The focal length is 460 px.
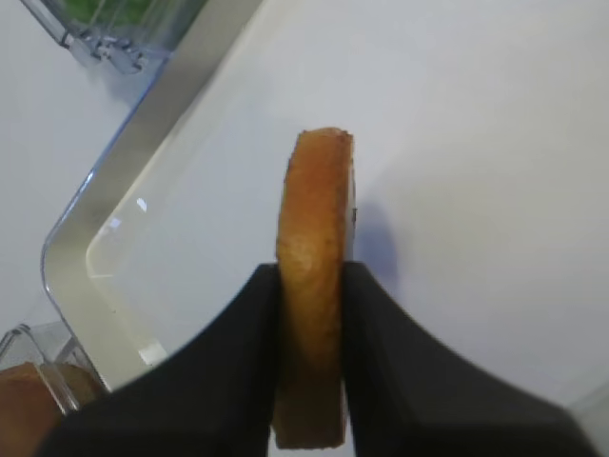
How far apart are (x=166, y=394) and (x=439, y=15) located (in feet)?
0.616

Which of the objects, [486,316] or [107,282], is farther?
[107,282]

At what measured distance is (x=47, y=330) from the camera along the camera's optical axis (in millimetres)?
280

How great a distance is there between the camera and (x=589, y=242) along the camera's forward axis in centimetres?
18.0

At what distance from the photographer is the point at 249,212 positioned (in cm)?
24.9

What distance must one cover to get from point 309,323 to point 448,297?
4.71 inches

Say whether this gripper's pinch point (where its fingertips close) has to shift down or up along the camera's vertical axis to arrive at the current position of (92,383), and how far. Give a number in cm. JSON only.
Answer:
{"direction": "down", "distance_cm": 7.6}

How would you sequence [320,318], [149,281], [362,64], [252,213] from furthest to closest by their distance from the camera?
[149,281], [252,213], [362,64], [320,318]

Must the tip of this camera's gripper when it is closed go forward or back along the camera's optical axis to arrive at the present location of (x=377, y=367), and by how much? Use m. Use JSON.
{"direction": "back", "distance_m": 0.050}

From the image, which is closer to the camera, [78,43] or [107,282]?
[78,43]

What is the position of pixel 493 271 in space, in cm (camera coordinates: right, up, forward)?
(7.9, -2.7, 19.7)

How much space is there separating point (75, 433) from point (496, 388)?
2.06 inches

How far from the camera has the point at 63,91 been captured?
308 millimetres

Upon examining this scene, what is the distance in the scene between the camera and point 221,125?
0.252 m

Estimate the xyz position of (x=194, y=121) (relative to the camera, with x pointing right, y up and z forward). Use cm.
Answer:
(-6.2, 4.8, 26.0)

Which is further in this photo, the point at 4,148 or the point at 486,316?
the point at 4,148

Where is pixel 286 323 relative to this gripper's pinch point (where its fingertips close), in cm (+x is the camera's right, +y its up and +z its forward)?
(-0.5, 0.1, -1.5)

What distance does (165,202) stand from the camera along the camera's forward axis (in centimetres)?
27.5

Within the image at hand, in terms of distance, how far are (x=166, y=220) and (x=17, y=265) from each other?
150 mm

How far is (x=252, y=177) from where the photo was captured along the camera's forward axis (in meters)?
0.246

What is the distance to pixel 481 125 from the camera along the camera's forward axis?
194mm

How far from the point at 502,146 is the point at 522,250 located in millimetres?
43

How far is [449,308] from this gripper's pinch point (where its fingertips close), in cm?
10.7

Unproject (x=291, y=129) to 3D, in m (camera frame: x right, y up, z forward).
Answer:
(-0.007, 0.039, 0.233)

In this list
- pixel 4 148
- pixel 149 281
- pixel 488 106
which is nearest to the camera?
pixel 488 106

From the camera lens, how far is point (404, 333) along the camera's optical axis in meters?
0.083
